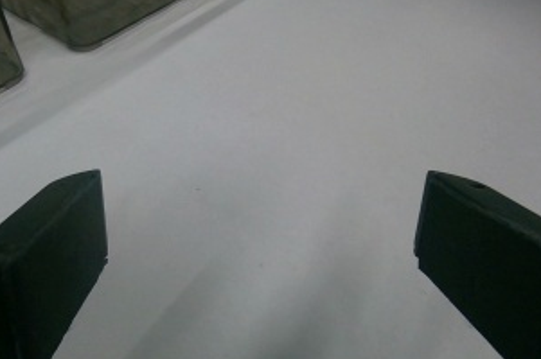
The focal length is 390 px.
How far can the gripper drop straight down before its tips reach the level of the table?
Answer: approx. 3.5 centimeters
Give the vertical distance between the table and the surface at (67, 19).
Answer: approx. 1.8 centimeters
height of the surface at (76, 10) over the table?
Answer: approx. 2.3 centimeters
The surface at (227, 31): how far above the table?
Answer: approx. 0.0 centimeters
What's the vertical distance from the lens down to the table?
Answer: approx. 12.6 centimeters
